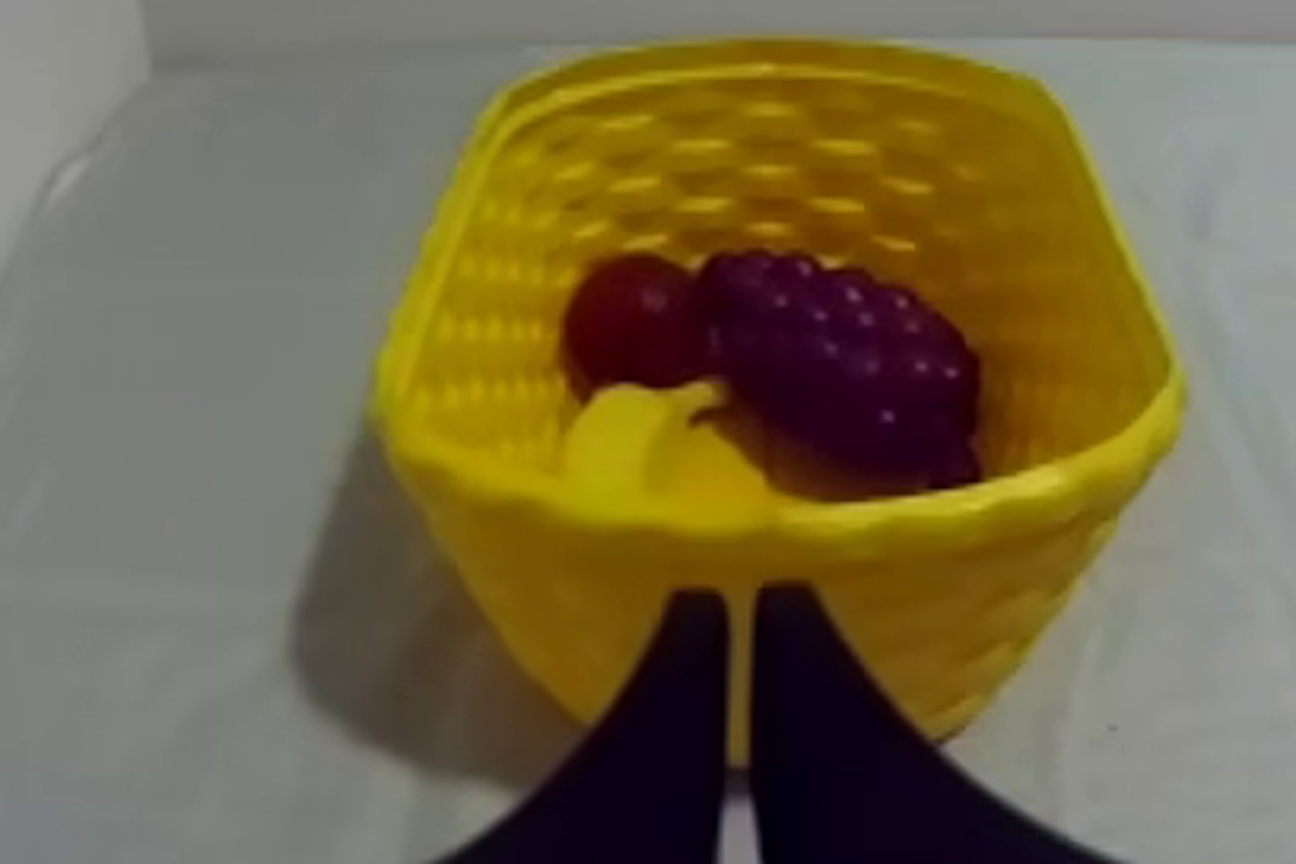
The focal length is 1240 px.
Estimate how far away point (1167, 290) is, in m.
0.466
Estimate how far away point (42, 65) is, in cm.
55.0
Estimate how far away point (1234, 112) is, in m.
0.582
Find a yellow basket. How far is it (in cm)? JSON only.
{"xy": [563, 570], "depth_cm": 25.0}
